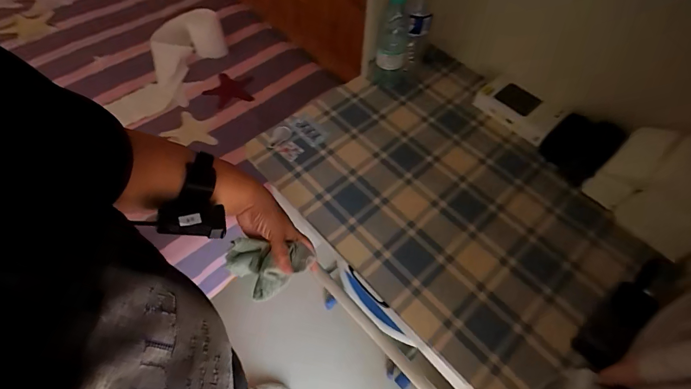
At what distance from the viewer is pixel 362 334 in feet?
4.00

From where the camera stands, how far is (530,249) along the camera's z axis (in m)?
0.65

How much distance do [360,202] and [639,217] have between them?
1.673 ft

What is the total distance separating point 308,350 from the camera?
1229 mm

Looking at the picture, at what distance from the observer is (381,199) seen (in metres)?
0.70

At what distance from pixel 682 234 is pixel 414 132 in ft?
1.67

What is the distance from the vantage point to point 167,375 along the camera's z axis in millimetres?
235

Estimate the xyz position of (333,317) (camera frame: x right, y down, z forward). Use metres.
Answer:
(-0.044, 0.435, 1.253)

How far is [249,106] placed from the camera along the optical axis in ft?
3.83

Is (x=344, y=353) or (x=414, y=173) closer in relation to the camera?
(x=414, y=173)

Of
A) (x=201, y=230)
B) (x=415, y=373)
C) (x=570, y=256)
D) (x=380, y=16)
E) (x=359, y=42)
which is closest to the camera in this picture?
(x=201, y=230)

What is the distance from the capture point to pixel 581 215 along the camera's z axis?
671mm

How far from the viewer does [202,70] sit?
127.1cm

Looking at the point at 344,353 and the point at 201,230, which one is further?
the point at 344,353

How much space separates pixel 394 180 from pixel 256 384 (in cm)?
85.4

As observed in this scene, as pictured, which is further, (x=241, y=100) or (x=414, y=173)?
(x=241, y=100)

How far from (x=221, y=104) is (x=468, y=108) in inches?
31.42

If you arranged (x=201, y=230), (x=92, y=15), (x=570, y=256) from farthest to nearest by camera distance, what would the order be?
(x=92, y=15)
(x=570, y=256)
(x=201, y=230)

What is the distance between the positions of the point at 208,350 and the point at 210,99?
3.526 feet

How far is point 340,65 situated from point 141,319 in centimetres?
146.7

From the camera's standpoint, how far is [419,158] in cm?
75.7

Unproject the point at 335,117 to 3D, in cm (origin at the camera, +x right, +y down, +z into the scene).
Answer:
(-2.4, -17.7, 81.5)

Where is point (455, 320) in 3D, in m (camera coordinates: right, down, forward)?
(0.178, 0.204, 0.570)
